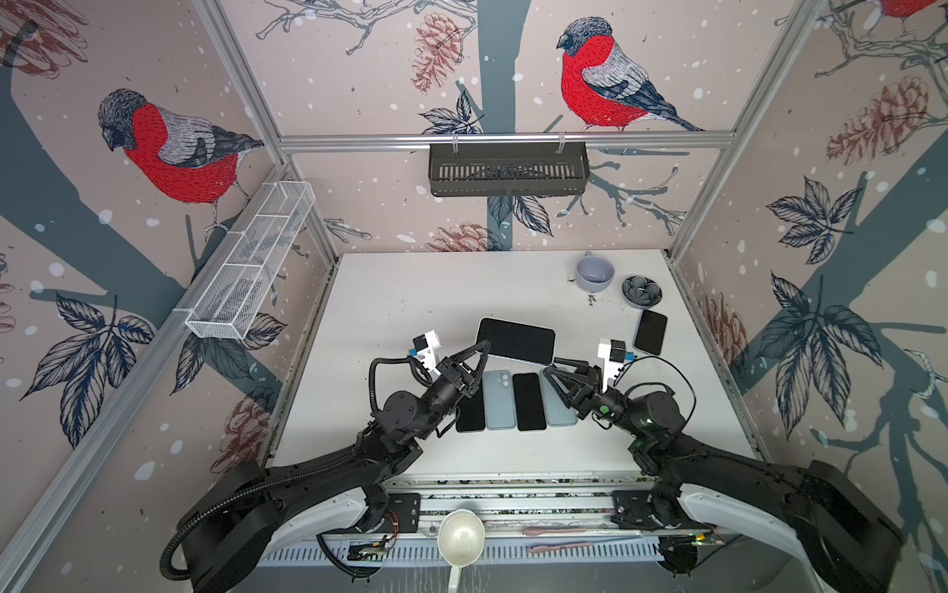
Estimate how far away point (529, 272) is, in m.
1.206
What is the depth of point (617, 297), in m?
1.124
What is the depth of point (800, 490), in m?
0.456
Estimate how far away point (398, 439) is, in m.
0.586
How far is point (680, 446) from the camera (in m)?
0.599
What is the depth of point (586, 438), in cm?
84.7
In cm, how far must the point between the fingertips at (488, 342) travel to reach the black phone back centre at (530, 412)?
30.2
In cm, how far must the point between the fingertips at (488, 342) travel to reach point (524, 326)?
7.7
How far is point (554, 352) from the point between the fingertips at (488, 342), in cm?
12.6
